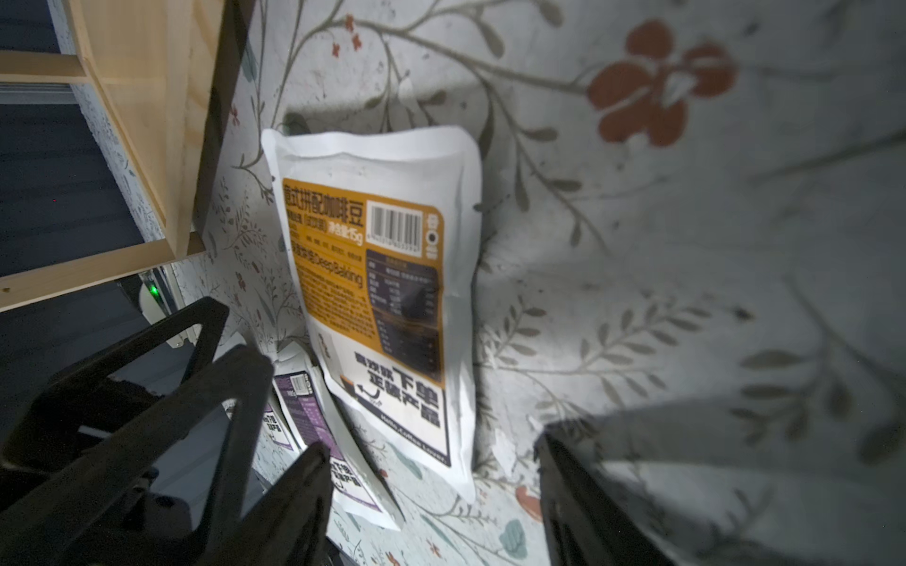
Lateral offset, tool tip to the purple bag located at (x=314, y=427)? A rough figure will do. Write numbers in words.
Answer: Eight centimetres left.
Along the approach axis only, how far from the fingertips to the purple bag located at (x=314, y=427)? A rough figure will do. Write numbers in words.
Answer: Eight centimetres.
